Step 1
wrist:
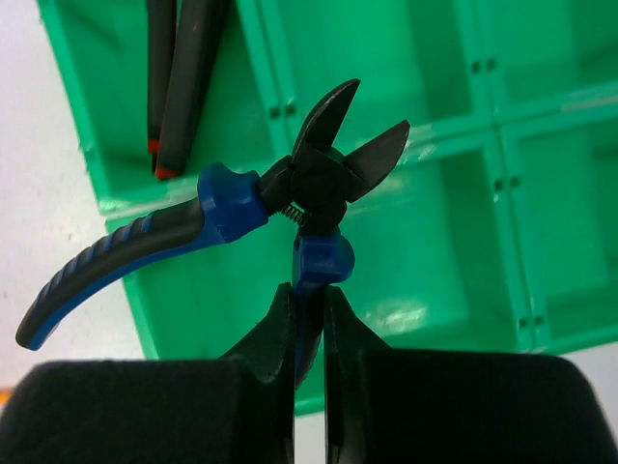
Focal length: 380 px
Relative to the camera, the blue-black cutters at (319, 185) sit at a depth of 11.8cm.
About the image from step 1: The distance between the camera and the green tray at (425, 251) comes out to 31.0cm.
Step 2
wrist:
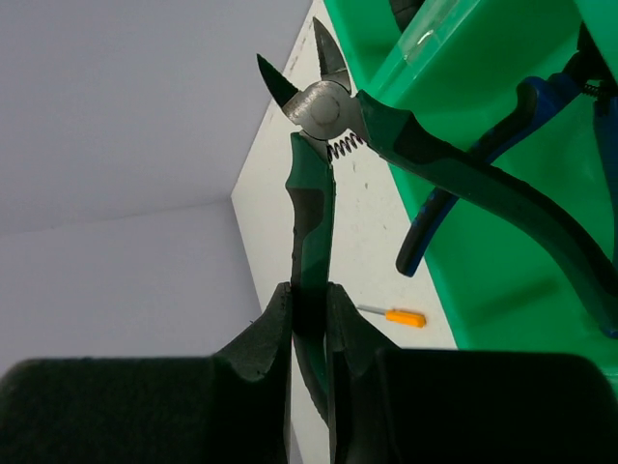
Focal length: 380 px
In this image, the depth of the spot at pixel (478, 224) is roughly 20.6cm.
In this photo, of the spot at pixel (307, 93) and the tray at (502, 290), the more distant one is the tray at (502, 290).
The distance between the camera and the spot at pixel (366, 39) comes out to 22.7cm.
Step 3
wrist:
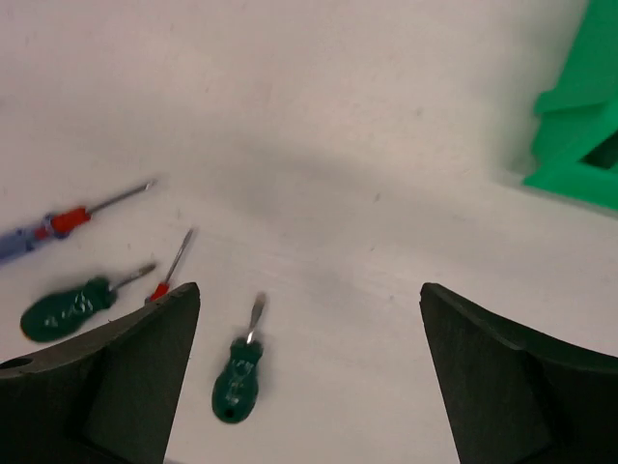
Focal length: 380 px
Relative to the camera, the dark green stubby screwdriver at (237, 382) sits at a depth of 27.2cm.
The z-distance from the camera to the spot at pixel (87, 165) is 26.0cm.
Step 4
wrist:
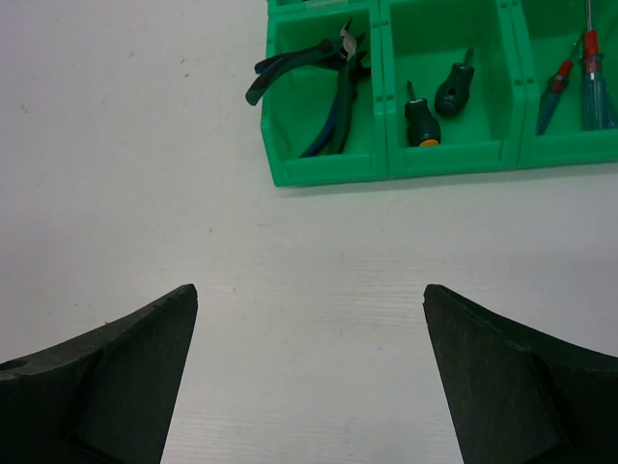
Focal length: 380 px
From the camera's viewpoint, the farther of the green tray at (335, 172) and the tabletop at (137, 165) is the tabletop.
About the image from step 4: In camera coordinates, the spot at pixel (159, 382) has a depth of 11.2cm.
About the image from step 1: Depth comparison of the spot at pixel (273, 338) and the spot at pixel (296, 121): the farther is the spot at pixel (296, 121).
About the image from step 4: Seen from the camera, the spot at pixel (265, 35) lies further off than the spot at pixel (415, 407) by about 16.2cm.
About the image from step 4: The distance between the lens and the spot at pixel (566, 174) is 37.3cm.
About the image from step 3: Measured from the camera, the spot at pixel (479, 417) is 9.8cm away.
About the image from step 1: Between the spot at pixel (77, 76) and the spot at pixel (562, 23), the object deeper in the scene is the spot at pixel (562, 23).
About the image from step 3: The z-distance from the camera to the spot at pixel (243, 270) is 28.0cm.
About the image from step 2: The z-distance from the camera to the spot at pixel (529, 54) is 18.8cm.
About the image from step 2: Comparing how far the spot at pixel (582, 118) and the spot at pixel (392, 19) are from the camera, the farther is the spot at pixel (392, 19).
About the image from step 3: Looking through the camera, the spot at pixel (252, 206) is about 27.0cm away.
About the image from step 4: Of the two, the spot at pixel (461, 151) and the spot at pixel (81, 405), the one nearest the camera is the spot at pixel (81, 405).
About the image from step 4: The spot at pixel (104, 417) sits 8.4cm from the camera.
